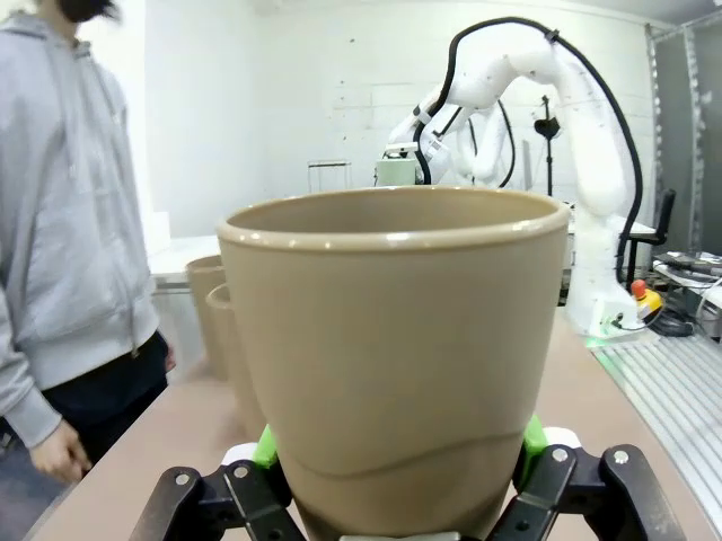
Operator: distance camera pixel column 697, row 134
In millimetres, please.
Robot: The camera is 2680 mm from pixel column 697, row 134.
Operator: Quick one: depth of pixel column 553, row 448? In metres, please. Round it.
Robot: Roughly 0.09 m from the viewpoint.
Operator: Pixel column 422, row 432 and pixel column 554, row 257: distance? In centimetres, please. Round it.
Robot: That's roughly 4 cm.
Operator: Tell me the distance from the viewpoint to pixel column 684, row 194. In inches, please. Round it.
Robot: That's 119 in.
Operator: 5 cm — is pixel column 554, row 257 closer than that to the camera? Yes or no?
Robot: No.
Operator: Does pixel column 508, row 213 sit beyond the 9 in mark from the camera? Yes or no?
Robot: No.
